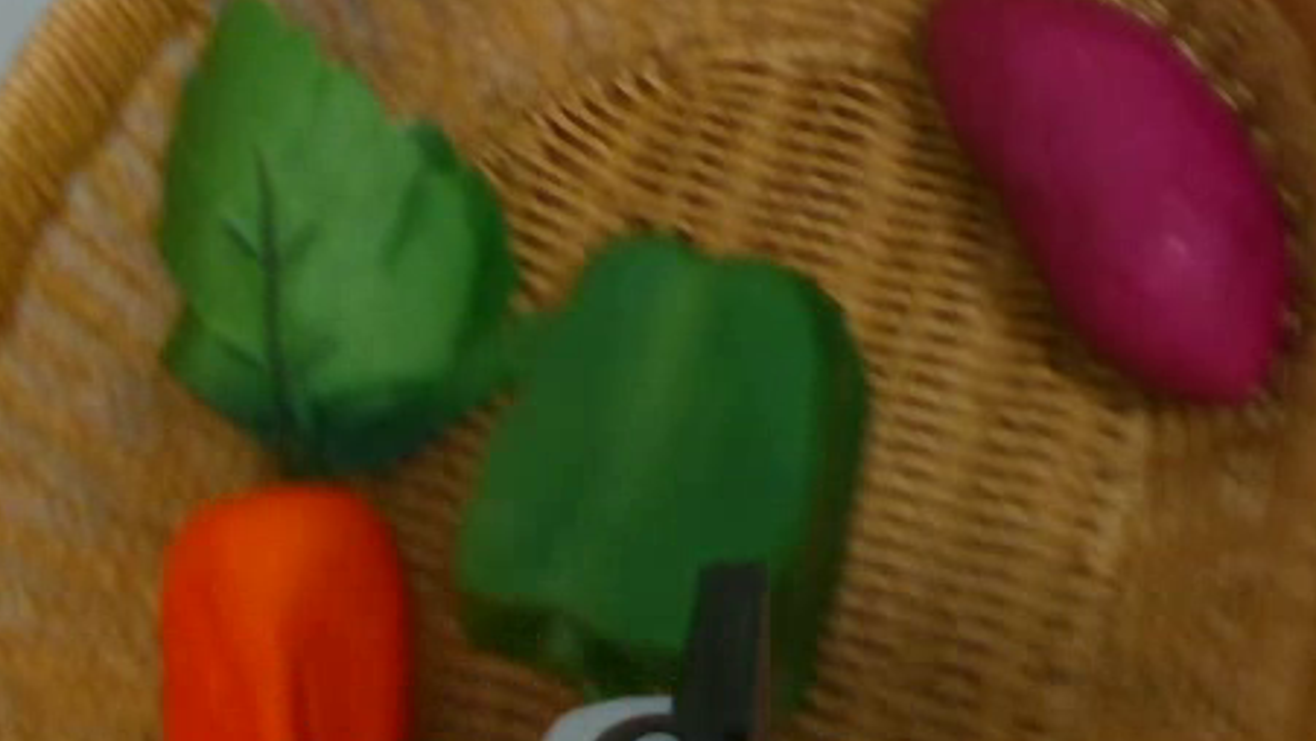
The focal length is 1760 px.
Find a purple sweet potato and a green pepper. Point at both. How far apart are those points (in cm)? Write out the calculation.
Purple sweet potato: pixel (1116, 185), depth ≈ 31.9 cm
Green pepper: pixel (672, 447), depth ≈ 29.0 cm
Difference across the image ≈ 9.0 cm
Depth difference = 31.9 - 29.0 = 2.9 cm
Total distance = √(difference across the image² + depth difference²) = √(9.0² + 2.9²) = 9.5 cm
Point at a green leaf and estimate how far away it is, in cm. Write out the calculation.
Position in the image: (325, 246)
Edge pixels: (208, 404), (422, 120)
Apparent size = √((422 - 208)² + (404 - 120)²) = 356 px
Real size ≈ 7.2 cm
Depth = focal length × real size / apparent size = 1760 × 7.2 / 356 = 35.6 cm
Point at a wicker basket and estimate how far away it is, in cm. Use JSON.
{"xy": [1095, 552], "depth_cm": 34.2}
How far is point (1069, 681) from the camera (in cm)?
33.2
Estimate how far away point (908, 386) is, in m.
0.361
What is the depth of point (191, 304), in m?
0.345
